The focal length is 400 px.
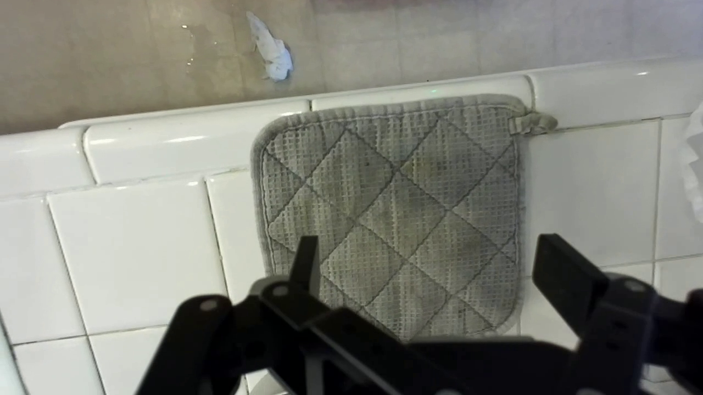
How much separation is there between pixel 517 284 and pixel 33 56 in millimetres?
1418

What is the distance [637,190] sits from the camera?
30.2cm

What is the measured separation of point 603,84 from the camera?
285 mm

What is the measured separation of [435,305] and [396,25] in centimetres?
98.3

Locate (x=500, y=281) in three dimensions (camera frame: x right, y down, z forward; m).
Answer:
(0.113, 0.063, 0.312)

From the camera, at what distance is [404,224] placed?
0.985 feet

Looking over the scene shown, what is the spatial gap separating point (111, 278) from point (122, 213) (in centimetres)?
5.1

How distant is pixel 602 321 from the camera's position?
0.304 ft

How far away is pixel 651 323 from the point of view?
93 millimetres

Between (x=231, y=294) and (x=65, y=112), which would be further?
(x=65, y=112)

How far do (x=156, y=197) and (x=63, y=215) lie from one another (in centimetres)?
6.8

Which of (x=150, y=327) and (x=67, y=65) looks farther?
(x=67, y=65)

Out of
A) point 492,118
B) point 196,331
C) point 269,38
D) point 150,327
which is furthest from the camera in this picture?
point 269,38

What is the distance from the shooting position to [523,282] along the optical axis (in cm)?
31.3

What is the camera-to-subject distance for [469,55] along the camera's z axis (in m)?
1.134

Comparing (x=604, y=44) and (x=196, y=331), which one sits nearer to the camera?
(x=196, y=331)

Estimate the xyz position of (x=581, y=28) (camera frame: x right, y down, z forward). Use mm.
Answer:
(634, -482, 1127)

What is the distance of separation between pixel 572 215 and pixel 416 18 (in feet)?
3.138

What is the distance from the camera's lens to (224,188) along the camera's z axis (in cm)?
28.9

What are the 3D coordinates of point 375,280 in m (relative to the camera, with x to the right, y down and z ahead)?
(0.016, 0.061, 0.308)

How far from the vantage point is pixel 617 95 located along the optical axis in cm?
28.6

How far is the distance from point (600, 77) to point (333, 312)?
282mm

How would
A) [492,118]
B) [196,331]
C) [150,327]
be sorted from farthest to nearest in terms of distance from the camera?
[150,327]
[492,118]
[196,331]
